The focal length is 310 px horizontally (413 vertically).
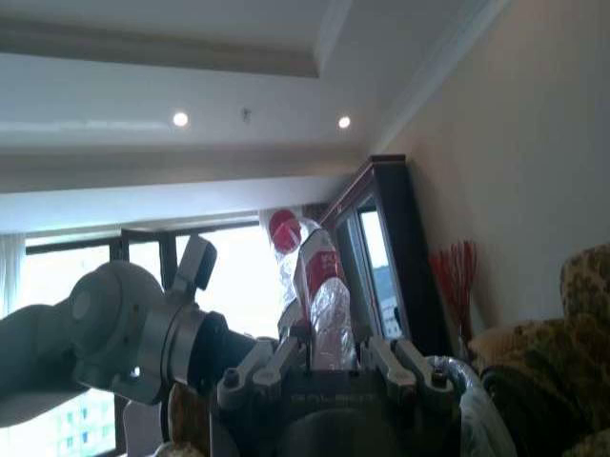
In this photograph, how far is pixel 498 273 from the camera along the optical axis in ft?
7.561

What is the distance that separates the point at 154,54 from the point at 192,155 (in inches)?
41.33

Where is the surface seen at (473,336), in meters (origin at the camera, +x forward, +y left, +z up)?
(2.515, -1.345, -0.636)

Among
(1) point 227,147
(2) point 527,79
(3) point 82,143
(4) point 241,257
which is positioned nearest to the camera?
(2) point 527,79

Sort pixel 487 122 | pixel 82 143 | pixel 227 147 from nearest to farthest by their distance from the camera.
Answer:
pixel 487 122
pixel 82 143
pixel 227 147

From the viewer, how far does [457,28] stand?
2.442m

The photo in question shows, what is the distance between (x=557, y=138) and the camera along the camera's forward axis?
6.214 ft

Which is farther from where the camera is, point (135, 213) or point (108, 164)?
point (135, 213)

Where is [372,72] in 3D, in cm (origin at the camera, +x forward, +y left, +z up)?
(273.5, -56.4, 106.3)

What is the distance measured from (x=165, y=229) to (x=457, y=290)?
3.532 meters

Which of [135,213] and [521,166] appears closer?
[521,166]

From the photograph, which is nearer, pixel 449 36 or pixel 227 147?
pixel 449 36

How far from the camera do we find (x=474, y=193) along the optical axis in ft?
8.061

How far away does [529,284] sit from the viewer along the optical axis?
2.098m

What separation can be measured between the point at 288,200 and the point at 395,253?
67.00 inches

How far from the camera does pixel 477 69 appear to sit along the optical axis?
2358mm

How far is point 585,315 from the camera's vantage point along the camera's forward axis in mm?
1475

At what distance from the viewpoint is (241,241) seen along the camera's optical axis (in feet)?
14.778

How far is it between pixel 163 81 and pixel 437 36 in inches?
86.07

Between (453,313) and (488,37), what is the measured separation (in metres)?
1.579

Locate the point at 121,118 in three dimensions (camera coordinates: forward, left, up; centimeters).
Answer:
(246.8, 149.9, 68.8)

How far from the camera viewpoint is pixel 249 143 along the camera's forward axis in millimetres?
3201

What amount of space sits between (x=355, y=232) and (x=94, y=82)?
97.61 inches
